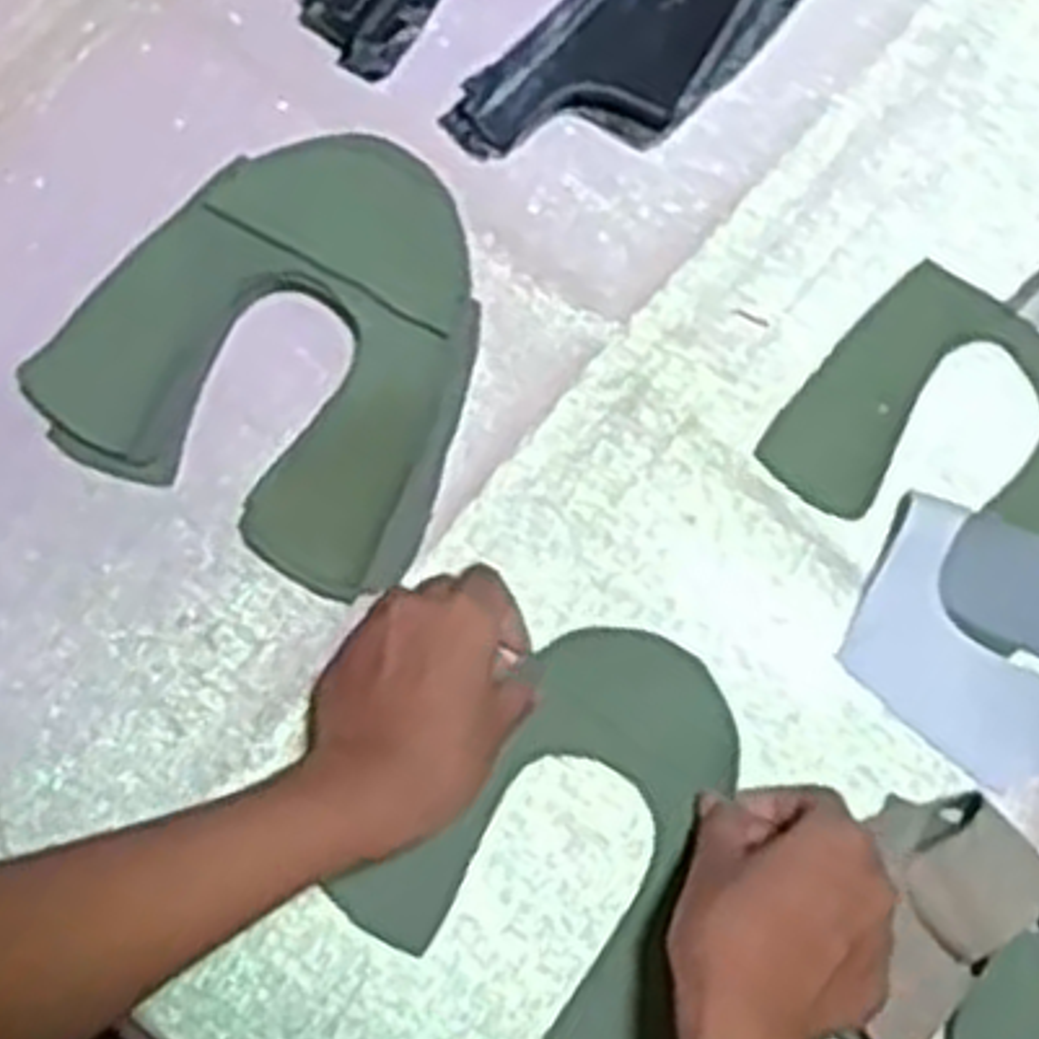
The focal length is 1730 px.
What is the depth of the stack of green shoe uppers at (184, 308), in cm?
70.0
